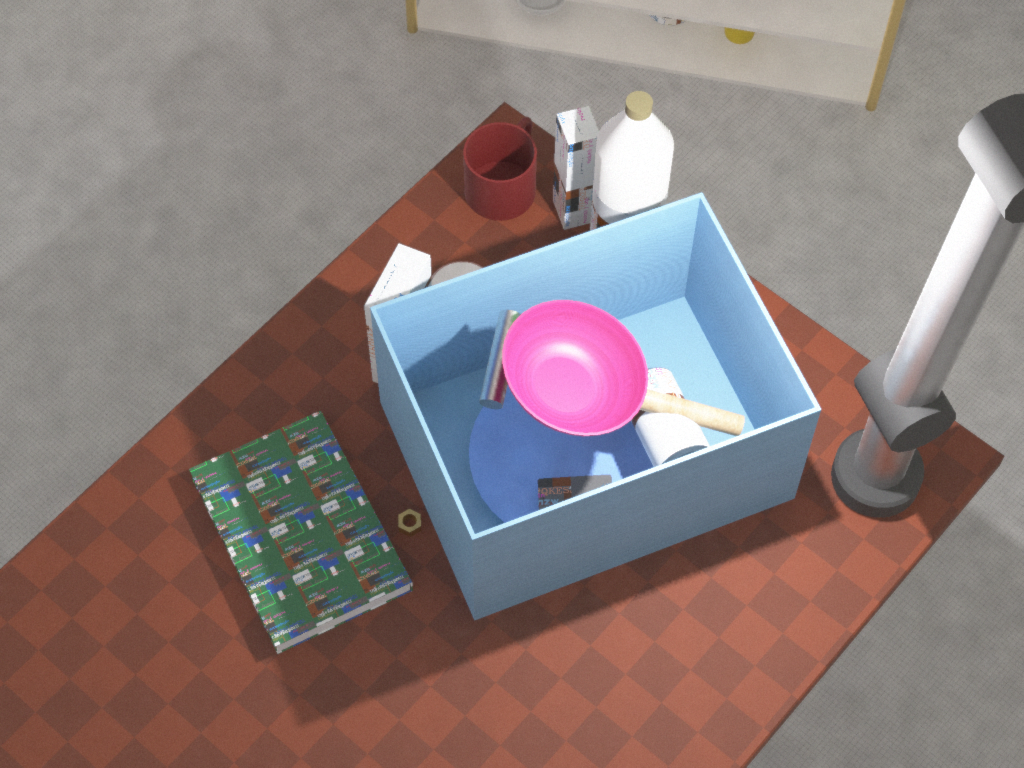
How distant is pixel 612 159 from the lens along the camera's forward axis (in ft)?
7.444

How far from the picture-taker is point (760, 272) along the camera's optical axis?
135.09 inches

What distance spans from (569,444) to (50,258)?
4.610ft

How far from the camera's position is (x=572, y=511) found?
2.108 meters

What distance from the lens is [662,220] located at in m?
2.282

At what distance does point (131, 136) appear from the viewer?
3559mm

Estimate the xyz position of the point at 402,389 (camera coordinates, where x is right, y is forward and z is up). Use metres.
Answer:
(-0.118, 2.177, -0.006)

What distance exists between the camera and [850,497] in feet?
7.564

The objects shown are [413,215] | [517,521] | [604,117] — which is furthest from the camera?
[604,117]

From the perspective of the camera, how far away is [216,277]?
3.420 metres

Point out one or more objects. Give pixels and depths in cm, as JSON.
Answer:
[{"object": "book", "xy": [300, 531], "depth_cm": 228.4}, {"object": "bottle", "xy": [631, 163], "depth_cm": 226.2}]

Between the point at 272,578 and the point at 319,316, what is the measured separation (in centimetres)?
35.8

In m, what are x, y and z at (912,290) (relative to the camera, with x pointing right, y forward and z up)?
(0.680, 3.416, 0.159)

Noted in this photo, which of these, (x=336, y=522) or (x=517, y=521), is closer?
(x=517, y=521)

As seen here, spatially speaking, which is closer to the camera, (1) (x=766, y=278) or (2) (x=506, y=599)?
(2) (x=506, y=599)

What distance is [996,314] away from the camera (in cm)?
339.4

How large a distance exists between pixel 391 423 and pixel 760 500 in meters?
0.439

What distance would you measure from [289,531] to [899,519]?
0.701 m
